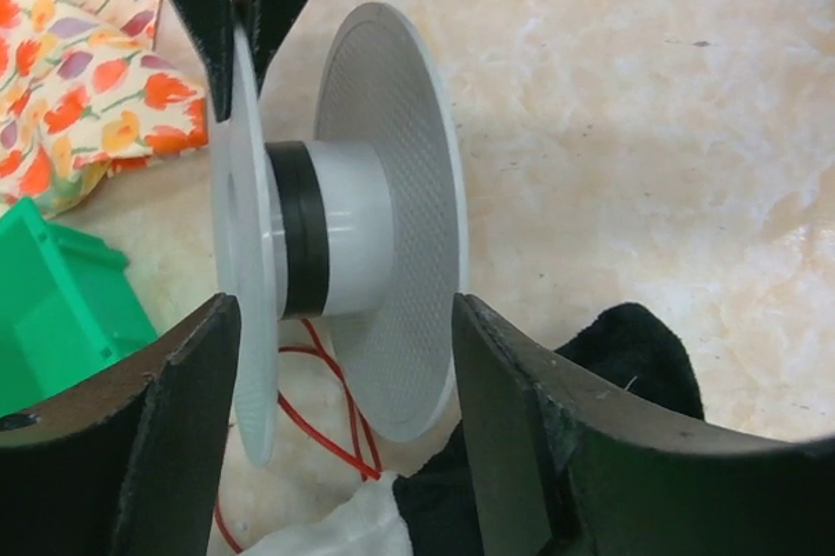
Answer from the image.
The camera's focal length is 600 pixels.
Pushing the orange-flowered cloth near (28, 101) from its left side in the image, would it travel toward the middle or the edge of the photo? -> The middle
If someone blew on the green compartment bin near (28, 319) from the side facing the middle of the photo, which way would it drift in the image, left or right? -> Left
